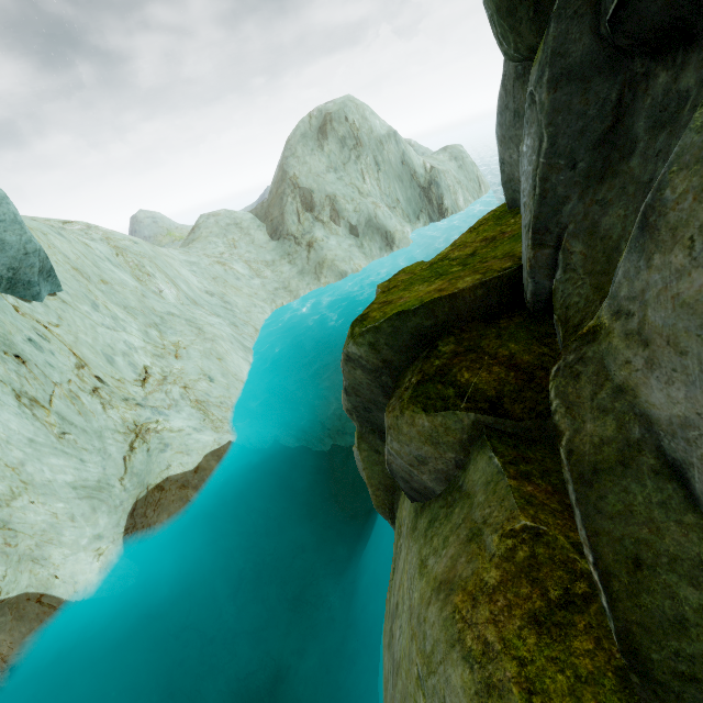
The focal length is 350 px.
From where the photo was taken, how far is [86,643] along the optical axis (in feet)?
33.0

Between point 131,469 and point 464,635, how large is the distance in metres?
13.9

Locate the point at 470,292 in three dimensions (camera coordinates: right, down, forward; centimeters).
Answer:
(192, -94, 565)

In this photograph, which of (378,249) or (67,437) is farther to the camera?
(378,249)

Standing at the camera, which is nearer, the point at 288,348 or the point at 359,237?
the point at 288,348

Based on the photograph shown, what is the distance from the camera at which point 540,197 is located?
427cm

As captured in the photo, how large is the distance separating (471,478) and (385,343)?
2.62 m

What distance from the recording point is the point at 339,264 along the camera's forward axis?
1176 inches

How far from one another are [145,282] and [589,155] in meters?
20.7

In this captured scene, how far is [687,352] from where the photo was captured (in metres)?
1.74

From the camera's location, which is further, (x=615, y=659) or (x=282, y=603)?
(x=282, y=603)

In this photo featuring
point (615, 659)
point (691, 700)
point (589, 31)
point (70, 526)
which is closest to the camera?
point (691, 700)

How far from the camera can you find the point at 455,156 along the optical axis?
4025 cm

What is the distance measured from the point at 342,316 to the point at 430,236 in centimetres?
1526

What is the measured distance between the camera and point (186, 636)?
1075 cm

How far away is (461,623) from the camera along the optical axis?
2990 millimetres

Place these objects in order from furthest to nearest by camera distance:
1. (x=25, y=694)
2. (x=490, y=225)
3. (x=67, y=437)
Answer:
(x=67, y=437)
(x=25, y=694)
(x=490, y=225)

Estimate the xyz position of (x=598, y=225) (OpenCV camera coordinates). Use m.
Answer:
(2.71, -1.38, 3.86)

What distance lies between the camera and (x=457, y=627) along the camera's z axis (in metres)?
3.01

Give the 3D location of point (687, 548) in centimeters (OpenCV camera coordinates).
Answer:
(182, 107, 190)

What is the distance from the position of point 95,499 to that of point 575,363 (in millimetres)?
15462

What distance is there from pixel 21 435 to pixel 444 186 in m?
38.7

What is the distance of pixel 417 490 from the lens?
5.32m
